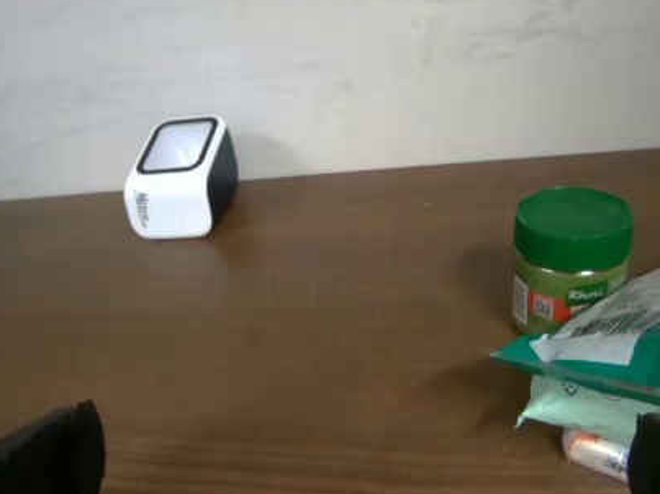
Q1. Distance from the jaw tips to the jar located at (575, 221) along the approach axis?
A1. 21.4 centimeters.

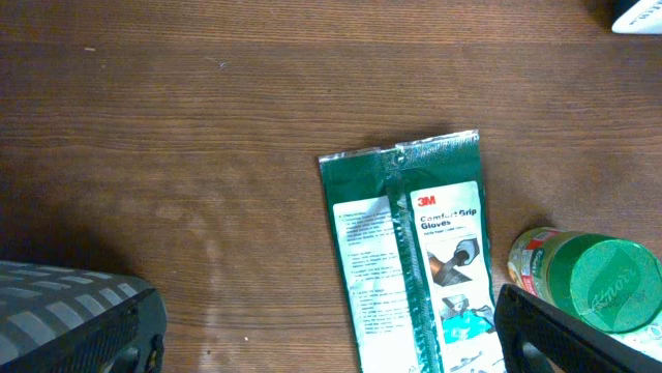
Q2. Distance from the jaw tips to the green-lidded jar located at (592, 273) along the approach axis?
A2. 10.8 centimeters.

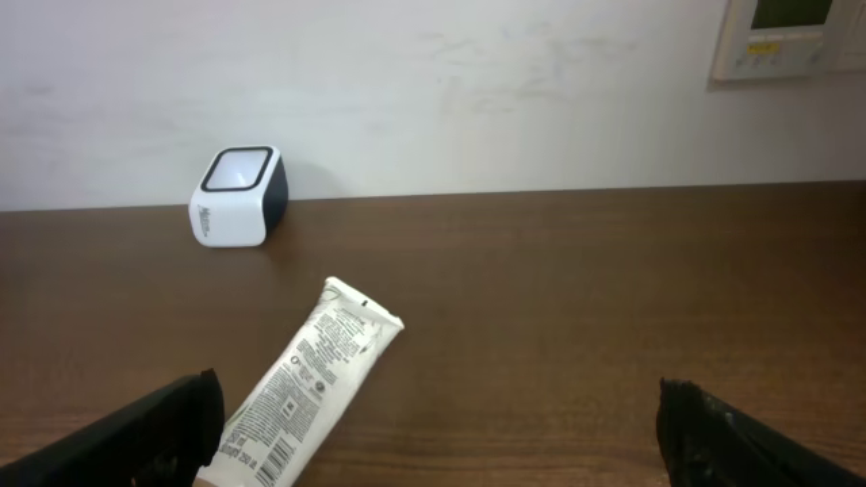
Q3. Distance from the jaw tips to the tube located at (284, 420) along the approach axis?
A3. 11.6 centimeters.

